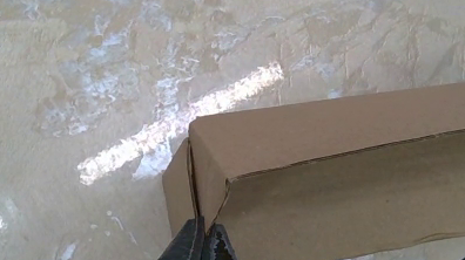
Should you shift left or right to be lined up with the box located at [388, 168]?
right
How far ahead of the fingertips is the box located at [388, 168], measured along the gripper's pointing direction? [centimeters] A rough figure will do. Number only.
4
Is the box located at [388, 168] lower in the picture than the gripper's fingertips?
no
